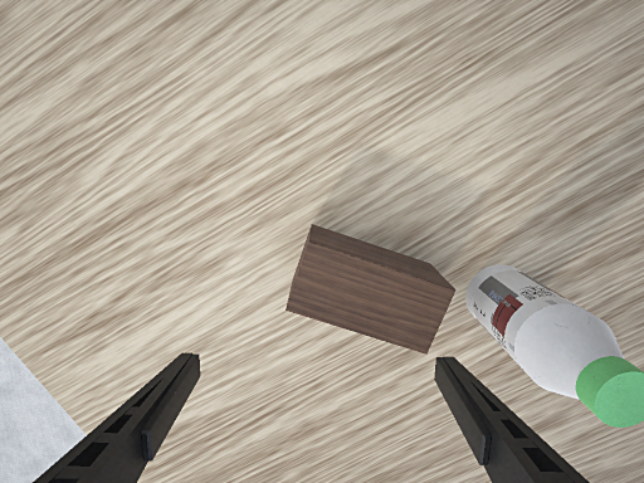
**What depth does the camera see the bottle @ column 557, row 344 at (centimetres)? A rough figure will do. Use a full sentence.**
The estimated depth of the bottle @ column 557, row 344 from the camera is 19 centimetres.

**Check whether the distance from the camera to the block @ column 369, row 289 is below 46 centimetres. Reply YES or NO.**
YES.

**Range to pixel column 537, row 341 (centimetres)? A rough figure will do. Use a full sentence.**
The distance from the camera to pixel column 537, row 341 is 20 centimetres.

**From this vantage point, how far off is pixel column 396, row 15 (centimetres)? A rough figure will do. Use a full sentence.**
The distance between the lens and pixel column 396, row 15 is 25 centimetres.

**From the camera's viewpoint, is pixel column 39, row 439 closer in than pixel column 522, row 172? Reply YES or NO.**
NO.

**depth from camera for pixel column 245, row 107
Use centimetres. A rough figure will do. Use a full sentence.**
Pixel column 245, row 107 lies at roughly 26 centimetres from the camera.

